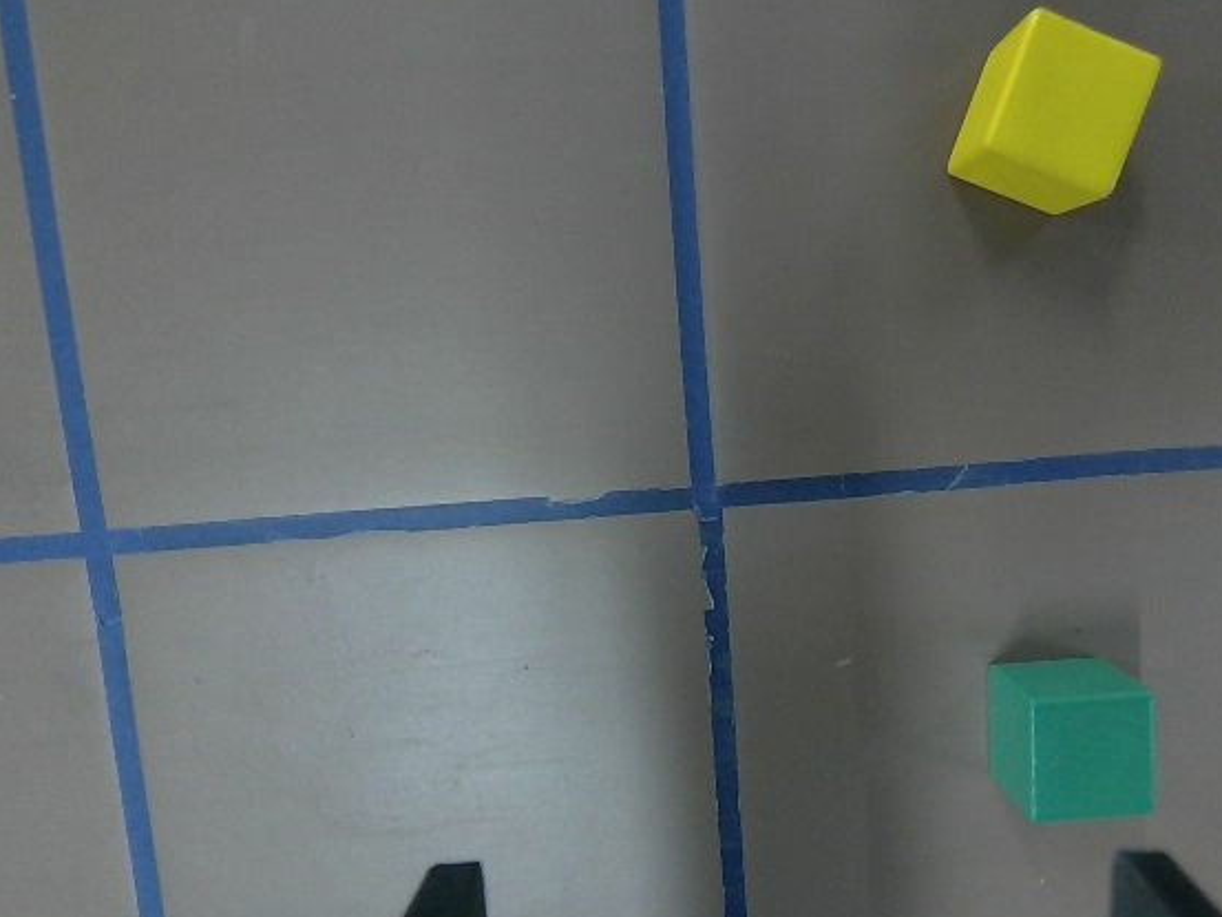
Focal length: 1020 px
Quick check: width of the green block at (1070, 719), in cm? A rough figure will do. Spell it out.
Six centimetres

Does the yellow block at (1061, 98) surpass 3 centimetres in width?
Yep

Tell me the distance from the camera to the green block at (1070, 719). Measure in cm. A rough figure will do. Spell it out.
Thirty-eight centimetres

